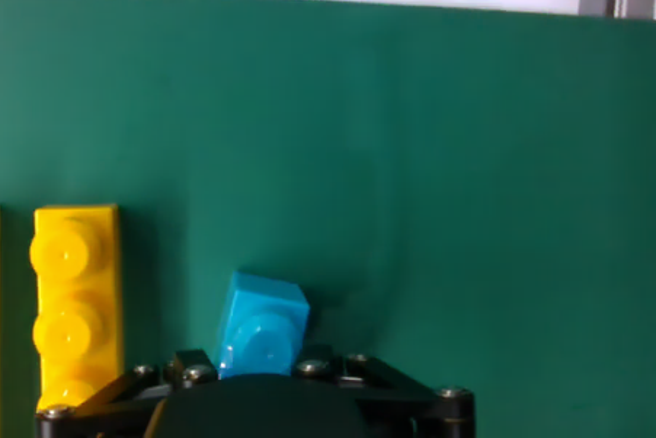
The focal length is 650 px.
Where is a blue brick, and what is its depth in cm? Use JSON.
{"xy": [264, 320], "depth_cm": 21.8}
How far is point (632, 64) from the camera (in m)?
0.305
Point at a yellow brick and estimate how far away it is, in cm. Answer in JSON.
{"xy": [76, 242], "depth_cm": 25.9}
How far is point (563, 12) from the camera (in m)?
0.304
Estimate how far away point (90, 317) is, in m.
0.263
